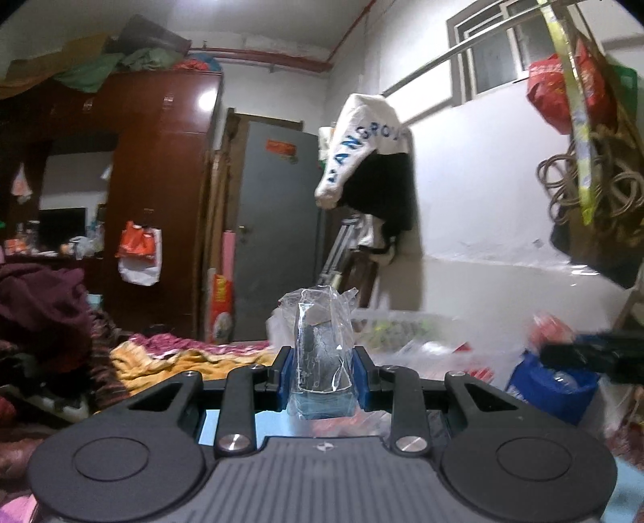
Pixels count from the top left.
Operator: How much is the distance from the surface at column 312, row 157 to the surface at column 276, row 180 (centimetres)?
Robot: Just about 41 cm.
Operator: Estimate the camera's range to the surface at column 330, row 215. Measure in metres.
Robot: 2.69 m or so.
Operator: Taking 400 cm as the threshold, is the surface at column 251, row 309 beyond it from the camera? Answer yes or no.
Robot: No.
